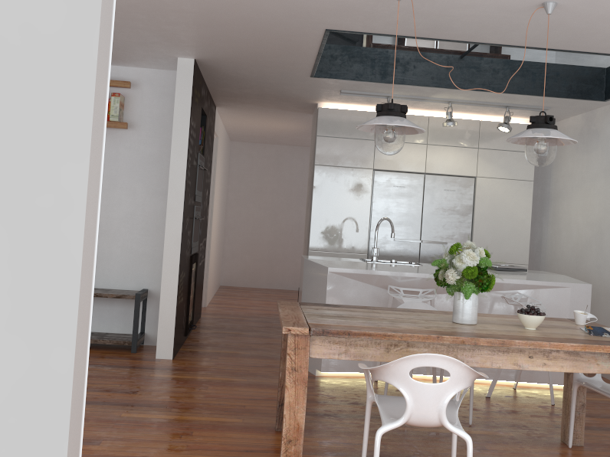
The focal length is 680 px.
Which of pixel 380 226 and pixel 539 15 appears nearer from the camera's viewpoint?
pixel 539 15

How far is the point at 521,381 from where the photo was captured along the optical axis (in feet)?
17.9

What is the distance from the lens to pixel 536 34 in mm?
4262

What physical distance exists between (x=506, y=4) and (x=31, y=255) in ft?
10.7

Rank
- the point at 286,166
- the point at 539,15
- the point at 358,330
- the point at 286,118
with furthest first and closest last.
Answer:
1. the point at 286,166
2. the point at 286,118
3. the point at 539,15
4. the point at 358,330

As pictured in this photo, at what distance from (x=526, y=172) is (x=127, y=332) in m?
4.46

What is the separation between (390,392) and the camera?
16.6ft

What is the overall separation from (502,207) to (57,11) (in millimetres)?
6650

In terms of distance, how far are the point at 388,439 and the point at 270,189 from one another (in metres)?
8.14

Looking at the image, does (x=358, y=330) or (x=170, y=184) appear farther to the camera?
(x=170, y=184)

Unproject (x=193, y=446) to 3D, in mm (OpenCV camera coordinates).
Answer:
(-585, 1144, 3606)

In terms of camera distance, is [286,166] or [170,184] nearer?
[170,184]

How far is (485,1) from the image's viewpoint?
3.73 meters

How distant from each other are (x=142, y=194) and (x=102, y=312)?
112 cm

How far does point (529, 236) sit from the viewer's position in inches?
290

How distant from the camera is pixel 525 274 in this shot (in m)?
5.80

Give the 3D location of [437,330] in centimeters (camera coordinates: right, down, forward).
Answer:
(65, 50, 333)

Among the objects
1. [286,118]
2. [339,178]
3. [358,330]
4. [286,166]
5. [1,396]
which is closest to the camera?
[1,396]

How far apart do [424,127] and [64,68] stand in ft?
20.8

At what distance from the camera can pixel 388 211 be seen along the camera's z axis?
7291 mm

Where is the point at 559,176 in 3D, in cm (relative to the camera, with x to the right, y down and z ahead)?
(275, -56, 731)

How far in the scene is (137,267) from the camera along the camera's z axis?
617cm

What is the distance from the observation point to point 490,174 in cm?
734
